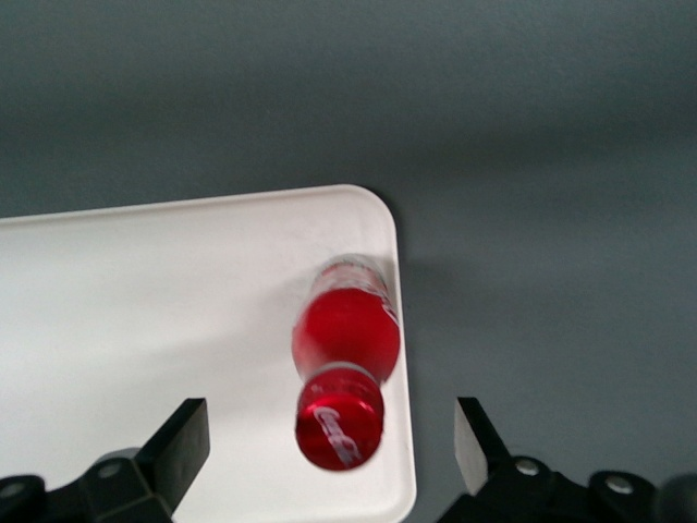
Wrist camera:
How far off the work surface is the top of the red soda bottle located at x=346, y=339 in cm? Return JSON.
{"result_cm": 18.9}

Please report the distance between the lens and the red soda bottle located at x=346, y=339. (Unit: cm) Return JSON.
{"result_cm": 17.2}

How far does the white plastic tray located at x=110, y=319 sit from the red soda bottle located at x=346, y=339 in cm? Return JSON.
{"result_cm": 21.6}

